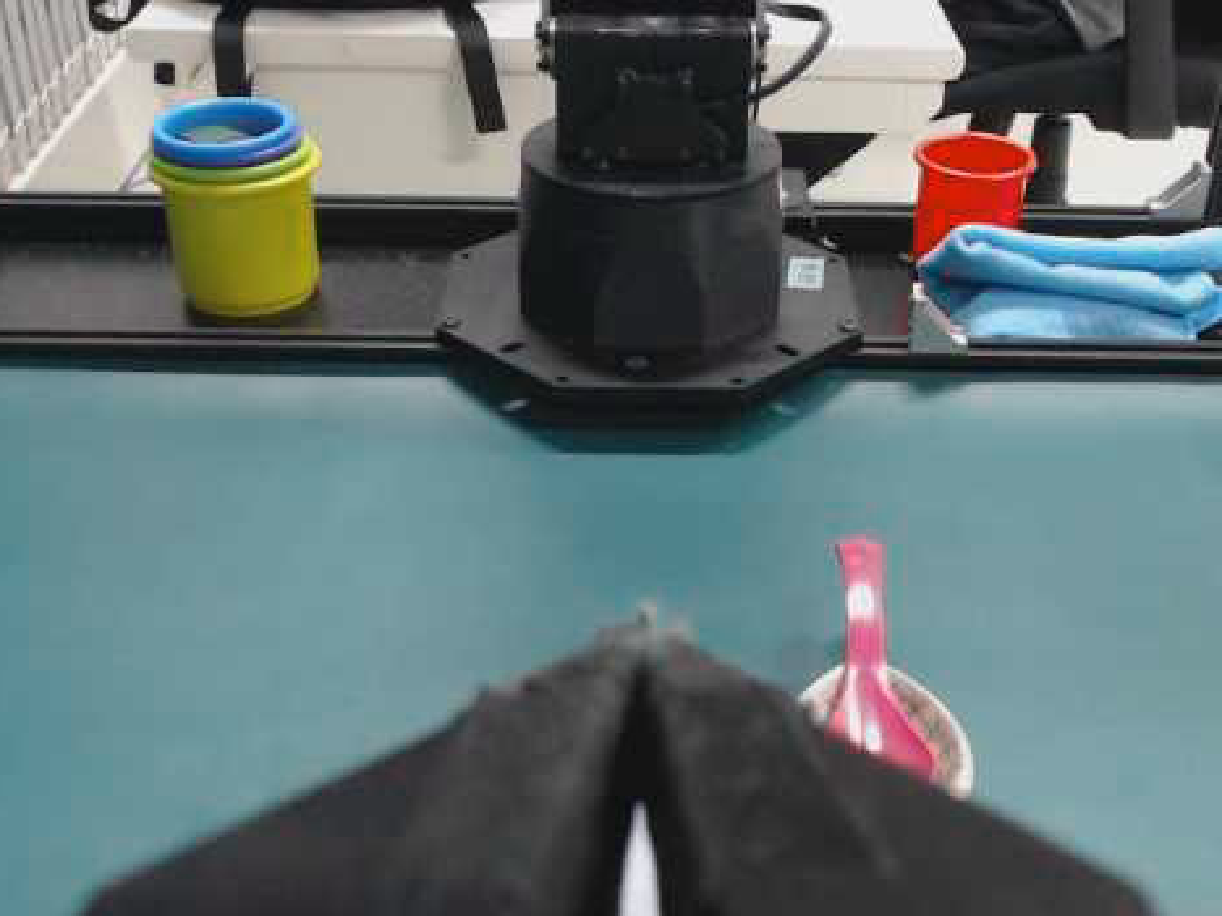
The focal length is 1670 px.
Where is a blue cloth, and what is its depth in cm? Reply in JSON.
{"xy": [1079, 286], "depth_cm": 63.7}
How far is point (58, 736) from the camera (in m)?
0.442
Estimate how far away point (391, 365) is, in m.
0.642
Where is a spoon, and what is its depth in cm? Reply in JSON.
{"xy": [870, 668], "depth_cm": 45.0}
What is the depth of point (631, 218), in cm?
55.7
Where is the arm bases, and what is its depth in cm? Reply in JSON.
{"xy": [650, 221], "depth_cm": 55.7}
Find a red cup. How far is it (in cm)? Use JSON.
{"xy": [974, 184], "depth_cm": 66.2}
